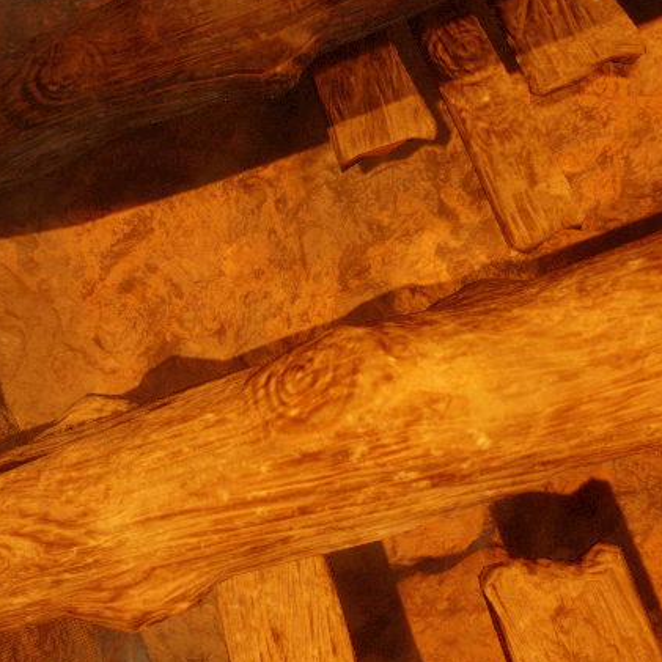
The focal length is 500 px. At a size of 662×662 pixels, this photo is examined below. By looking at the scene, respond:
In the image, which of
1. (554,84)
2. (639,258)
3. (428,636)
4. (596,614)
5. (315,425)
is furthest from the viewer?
(428,636)

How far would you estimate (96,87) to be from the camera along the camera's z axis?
116 cm

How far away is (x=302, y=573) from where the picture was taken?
106 cm

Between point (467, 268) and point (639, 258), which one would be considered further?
point (467, 268)

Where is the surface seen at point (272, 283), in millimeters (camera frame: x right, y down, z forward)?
(-207, -167, 1708)

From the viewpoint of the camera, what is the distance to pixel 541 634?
974 millimetres

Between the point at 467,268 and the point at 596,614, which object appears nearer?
the point at 596,614

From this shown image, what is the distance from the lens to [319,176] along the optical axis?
171cm

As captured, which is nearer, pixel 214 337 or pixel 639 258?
pixel 639 258

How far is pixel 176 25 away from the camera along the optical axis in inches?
45.1

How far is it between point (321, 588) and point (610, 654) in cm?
51

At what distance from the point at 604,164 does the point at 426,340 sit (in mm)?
1180

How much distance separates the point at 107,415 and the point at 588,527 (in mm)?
1348

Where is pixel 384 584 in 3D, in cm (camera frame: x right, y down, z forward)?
(15, 76, 160)

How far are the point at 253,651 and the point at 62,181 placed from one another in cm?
145

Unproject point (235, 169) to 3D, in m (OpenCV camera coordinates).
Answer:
(-0.33, -0.56, 1.67)

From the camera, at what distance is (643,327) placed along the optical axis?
75 cm

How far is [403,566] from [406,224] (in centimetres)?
108

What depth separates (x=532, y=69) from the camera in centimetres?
124

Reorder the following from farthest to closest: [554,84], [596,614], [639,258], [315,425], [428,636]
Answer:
1. [428,636]
2. [554,84]
3. [596,614]
4. [639,258]
5. [315,425]

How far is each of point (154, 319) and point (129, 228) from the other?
1.06 feet

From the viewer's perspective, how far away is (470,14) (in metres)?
1.31

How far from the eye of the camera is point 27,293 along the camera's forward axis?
5.33 feet
